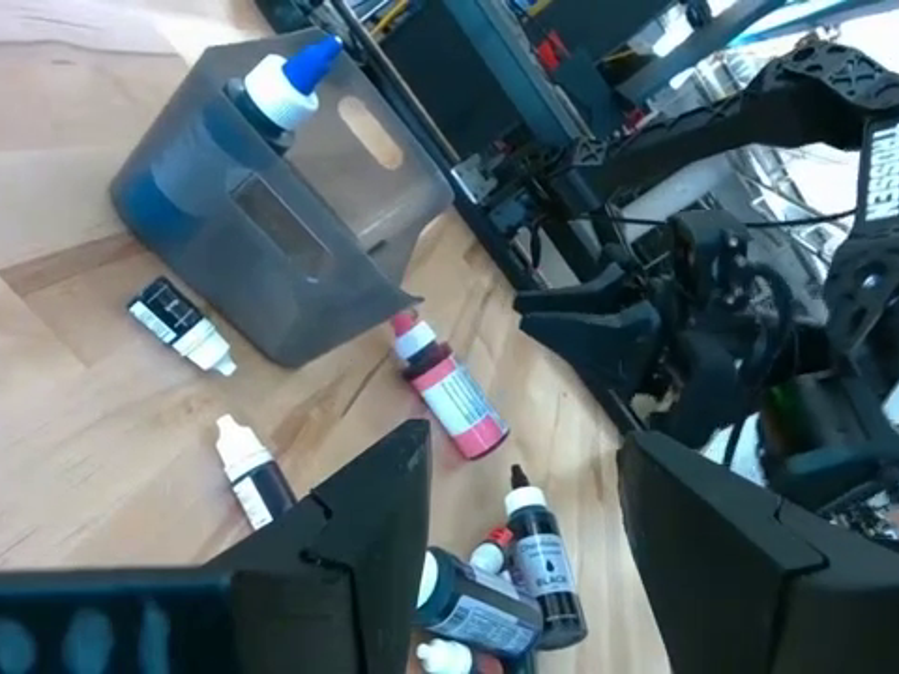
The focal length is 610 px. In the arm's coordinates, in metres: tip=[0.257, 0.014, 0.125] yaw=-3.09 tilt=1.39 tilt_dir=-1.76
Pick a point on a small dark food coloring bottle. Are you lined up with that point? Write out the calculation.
Small dark food coloring bottle: pixel (472, 607)
Spot straight below the gripper: (154, 646)
Error right in the picture ≈ 0.103 m
Error up in the picture ≈ 0.049 m
Picture right, in the arm's axes = (cos(yaw), sin(yaw)) = (cos(-3.09), sin(-3.09)) = (-0.999, -0.052)
Picture up, in the arm's axes = (-sin(yaw), cos(yaw)) = (0.052, -0.999)
Move = error right × picture right + error up × picture up = 0.103 × (-0.999, -0.052) + 0.049 × (0.052, -0.999) = (-0.100, -0.054) m
Target = tip + move = (0.257, 0.014) + (-0.100, -0.054) = (0.157, -0.040) m
Distance to move = √((-0.100)² + (-0.054)²) = 0.114 m
Lined up (within 0.02 m)? 0.114 ≥ 0.02, so no
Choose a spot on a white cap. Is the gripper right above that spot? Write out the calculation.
White cap: pixel (280, 102)
Spot straight below the gripper: (154, 646)
Error right in the picture ≈ -0.066 m, after correcting for the viewing angle (in raw pixels, the point is right of the landing spot)
Error up in the picture ≈ 0.136 m
Picture right, in the arm's axes = (cos(yaw), sin(yaw)) = (cos(-3.09), sin(-3.09)) = (-0.999, -0.052)
Picture up, in the arm's axes = (-sin(yaw), cos(yaw)) = (0.052, -0.999)
Move = error right × picture right + error up × picture up = -0.066 × (-0.999, -0.052) + 0.136 × (0.052, -0.999) = (0.073, -0.132) m
Target = tip + move = (0.257, 0.014) + (0.073, -0.132) = (0.330, -0.118) m
Distance to move = √(0.073² + (-0.132)²) = 0.151 m
Lined up (within 0.02 m)? 0.151 ≥ 0.02, so no
